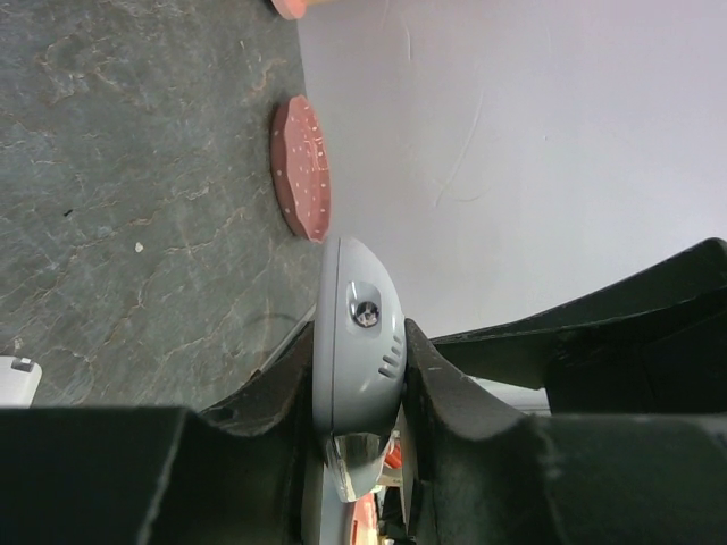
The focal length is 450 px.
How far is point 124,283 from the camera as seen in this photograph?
268mm

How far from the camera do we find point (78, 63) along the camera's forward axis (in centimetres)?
24.5

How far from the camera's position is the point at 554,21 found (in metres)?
0.653

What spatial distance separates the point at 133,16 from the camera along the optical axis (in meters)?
0.294

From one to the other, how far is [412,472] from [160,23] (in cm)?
35.9

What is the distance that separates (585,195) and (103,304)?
699mm

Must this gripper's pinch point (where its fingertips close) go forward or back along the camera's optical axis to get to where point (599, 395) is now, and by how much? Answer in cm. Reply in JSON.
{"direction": "forward", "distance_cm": 3.9}

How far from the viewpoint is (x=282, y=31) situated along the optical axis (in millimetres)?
598

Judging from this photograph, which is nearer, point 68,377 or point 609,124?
point 68,377

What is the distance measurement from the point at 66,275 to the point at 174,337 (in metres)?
0.099

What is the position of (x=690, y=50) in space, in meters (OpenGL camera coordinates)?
(0.464, 0.324, -0.640)

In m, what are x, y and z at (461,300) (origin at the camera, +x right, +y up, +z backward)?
(0.162, -0.048, -0.793)

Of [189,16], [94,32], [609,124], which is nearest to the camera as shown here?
[94,32]

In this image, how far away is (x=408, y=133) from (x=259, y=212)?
0.345 m

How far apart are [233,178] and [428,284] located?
0.450m

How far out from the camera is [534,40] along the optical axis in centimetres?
66.4

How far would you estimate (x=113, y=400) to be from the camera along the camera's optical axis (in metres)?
0.252

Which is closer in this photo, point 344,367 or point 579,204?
point 344,367

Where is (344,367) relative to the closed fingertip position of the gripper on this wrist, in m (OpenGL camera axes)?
(-0.002, 0.002, 0.066)

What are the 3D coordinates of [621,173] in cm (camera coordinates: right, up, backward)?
(39.9, 15.9, -70.0)

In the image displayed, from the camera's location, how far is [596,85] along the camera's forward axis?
2.197 feet

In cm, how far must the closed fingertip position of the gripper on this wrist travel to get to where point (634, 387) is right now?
11.5

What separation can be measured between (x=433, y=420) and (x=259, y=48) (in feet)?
1.774

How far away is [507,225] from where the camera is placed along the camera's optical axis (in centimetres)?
74.5

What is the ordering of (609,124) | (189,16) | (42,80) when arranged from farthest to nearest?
(609,124) > (189,16) > (42,80)

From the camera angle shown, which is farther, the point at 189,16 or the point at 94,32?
the point at 189,16

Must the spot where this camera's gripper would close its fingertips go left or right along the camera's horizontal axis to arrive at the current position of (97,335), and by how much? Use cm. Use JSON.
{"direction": "left", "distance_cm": 14.9}
